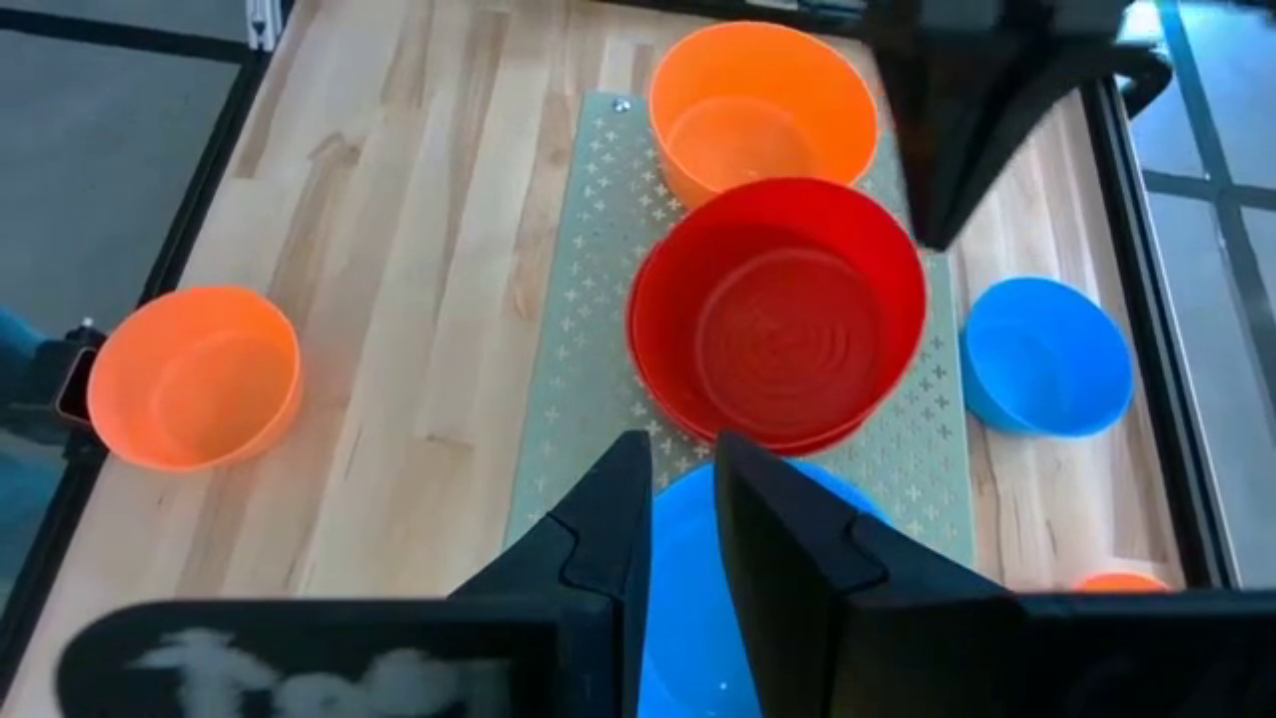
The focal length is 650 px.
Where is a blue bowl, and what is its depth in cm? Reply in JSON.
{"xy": [1047, 367], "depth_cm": 49.0}
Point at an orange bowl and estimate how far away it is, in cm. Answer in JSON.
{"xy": [196, 369], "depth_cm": 43.2}
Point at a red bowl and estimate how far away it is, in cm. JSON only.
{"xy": [778, 296], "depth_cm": 32.5}
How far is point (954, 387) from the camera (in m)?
0.332
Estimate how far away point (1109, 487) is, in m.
0.464
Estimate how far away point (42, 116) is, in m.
1.427
